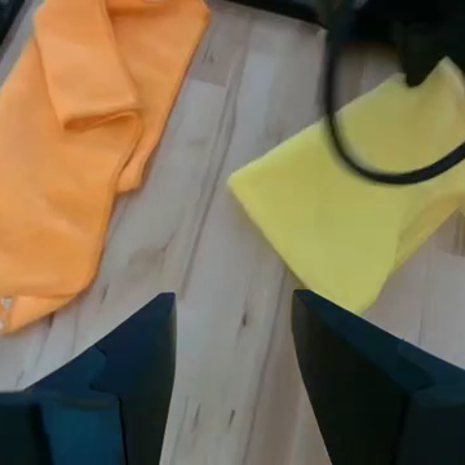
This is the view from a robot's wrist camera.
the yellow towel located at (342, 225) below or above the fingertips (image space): above
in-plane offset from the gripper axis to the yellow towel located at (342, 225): right 11.3 cm and down 5.4 cm
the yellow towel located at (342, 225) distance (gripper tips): 26.6 cm
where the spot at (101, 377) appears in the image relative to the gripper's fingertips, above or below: below
